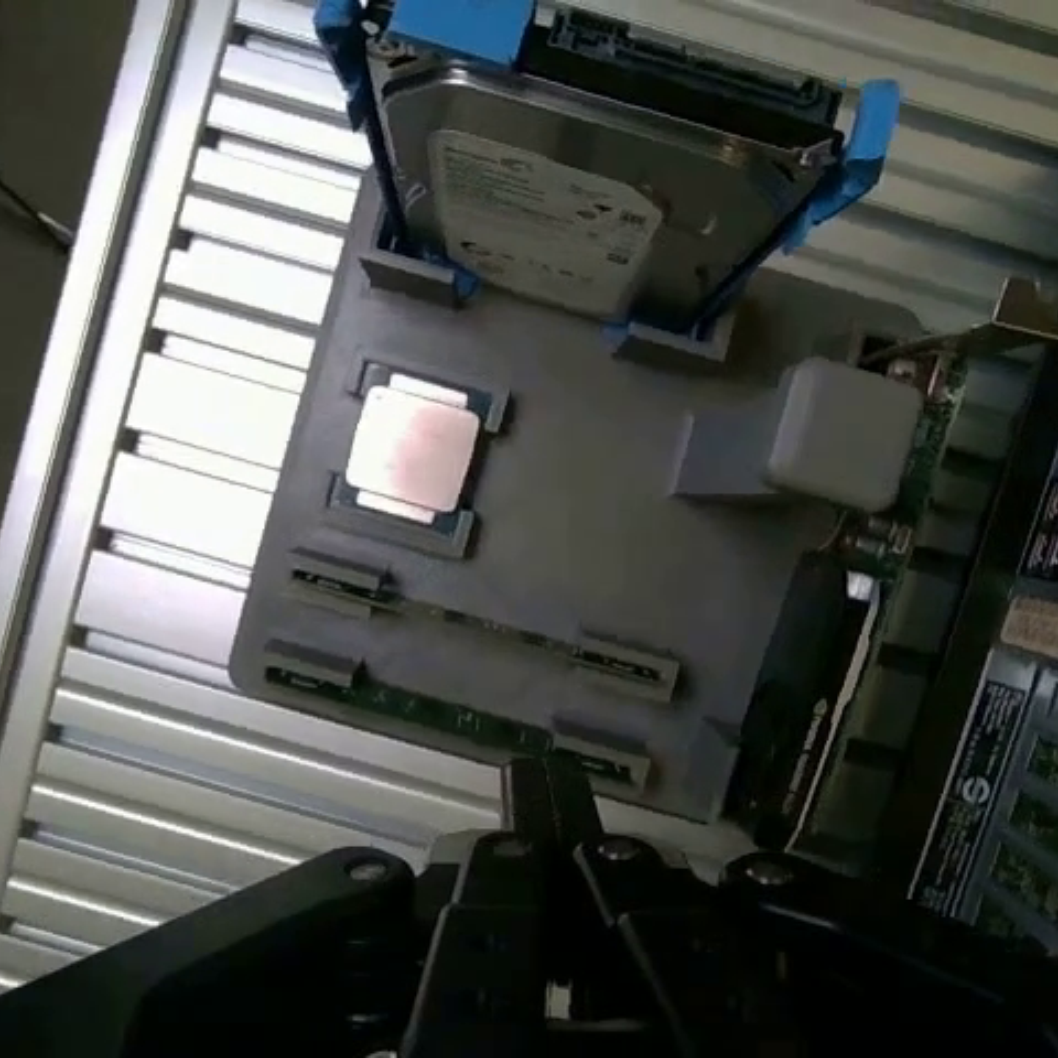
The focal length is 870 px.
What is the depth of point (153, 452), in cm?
34.0
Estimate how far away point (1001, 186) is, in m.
0.326
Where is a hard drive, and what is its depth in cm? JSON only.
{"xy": [611, 177], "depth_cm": 20.0}
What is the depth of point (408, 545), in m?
0.327
